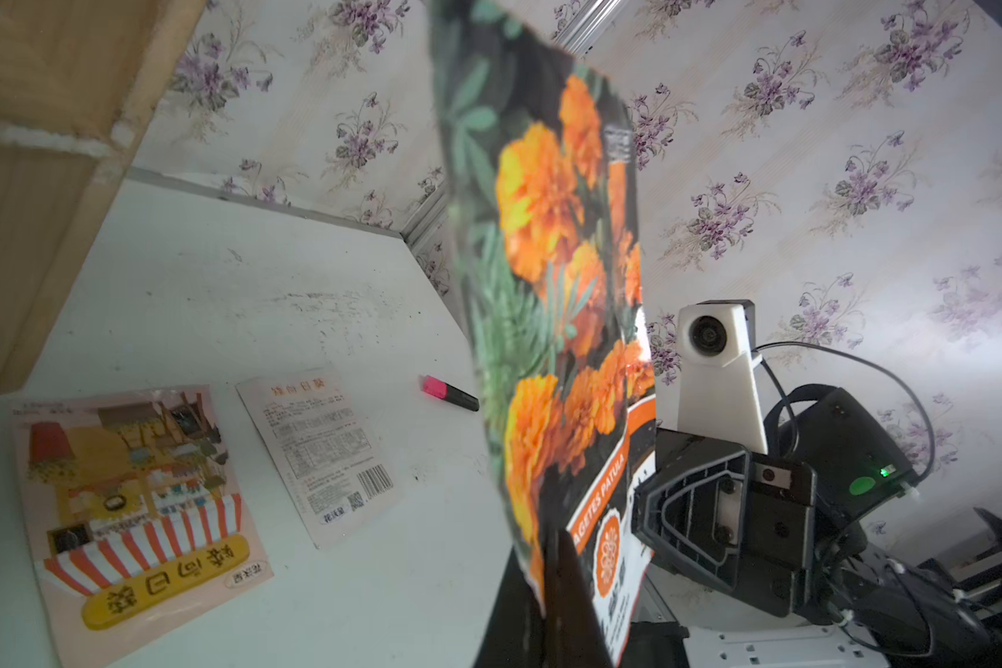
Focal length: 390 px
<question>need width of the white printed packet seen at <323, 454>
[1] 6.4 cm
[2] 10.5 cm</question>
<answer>2</answer>
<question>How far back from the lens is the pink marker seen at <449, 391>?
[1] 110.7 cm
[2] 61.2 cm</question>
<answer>2</answer>
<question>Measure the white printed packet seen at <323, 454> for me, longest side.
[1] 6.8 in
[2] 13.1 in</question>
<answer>1</answer>
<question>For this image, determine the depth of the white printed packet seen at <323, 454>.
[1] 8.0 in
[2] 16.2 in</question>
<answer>2</answer>
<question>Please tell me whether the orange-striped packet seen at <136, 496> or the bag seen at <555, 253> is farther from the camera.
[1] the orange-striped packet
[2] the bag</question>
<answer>1</answer>
